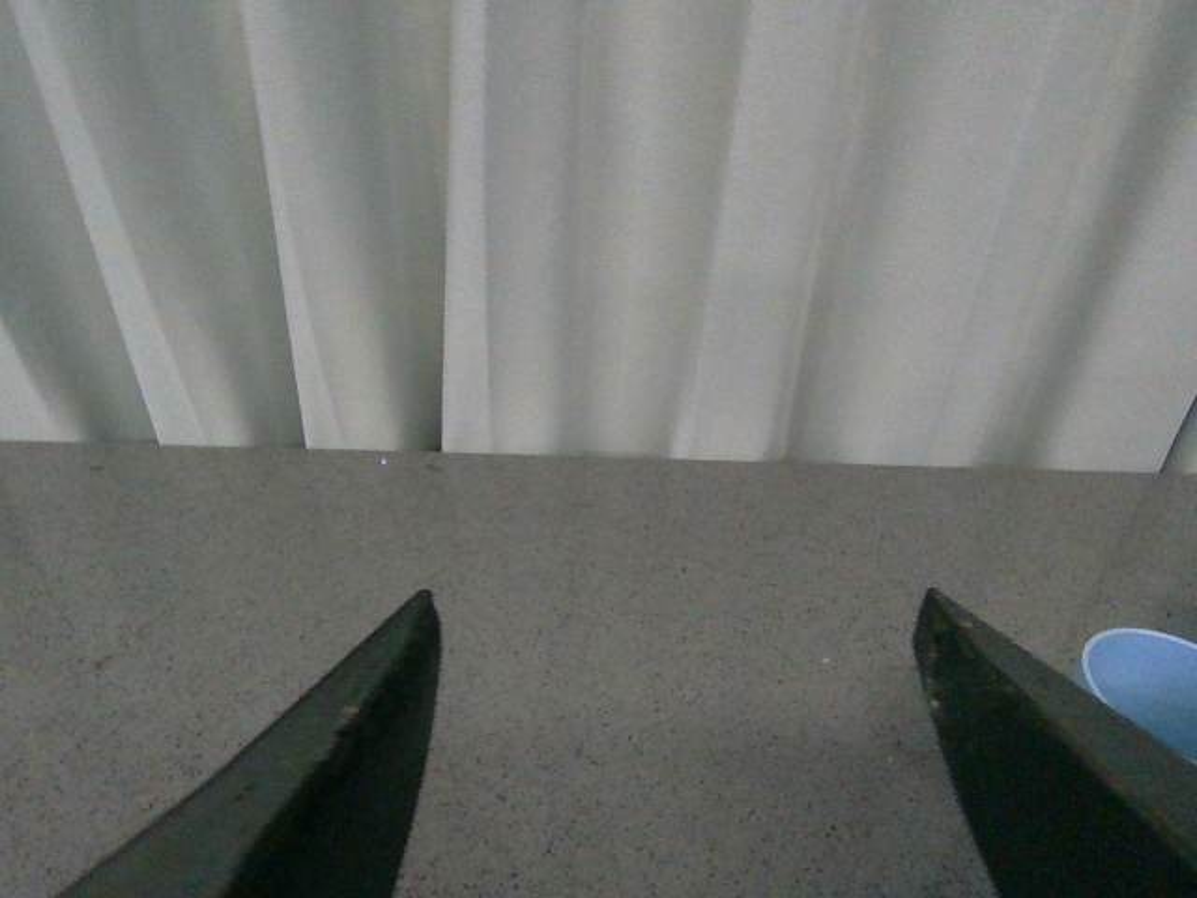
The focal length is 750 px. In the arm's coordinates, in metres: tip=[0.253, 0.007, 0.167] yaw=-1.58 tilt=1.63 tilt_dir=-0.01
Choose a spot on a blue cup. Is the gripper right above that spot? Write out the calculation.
Blue cup: at (1141, 672)
Spot straight below the gripper: below the picture
Offset right in the picture ≈ 0.254 m
Offset up in the picture ≈ 0.186 m
Picture right, in the arm's axes = (cos(yaw), sin(yaw)) = (cos(-1.58), sin(-1.58)) = (-0.009, -1.000)
Picture up, in the arm's axes = (-sin(yaw), cos(yaw)) = (1.000, -0.009)
Move = offset right × picture right + offset up × picture up = 0.254 × (-0.009, -1.000) + 0.186 × (1.000, -0.009) = (0.184, -0.256) m
New position = tip + move = (0.253, 0.007) + (0.184, -0.256) = (0.437, -0.249) m
Length of the move = √(0.184² + (-0.256)²) = 0.315 m
Lined up (within 0.02 m)? 0.315 ≥ 0.02, so no
